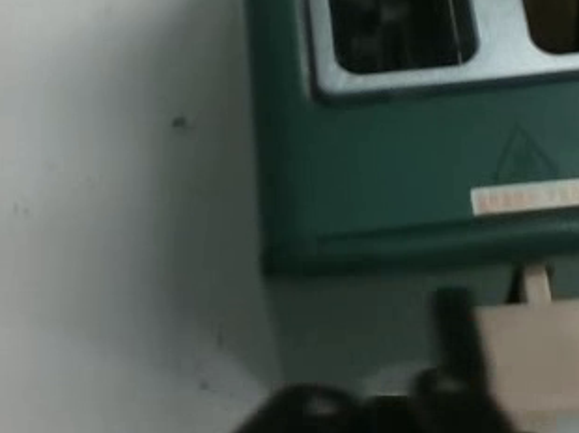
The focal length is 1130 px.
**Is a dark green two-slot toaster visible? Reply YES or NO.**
YES

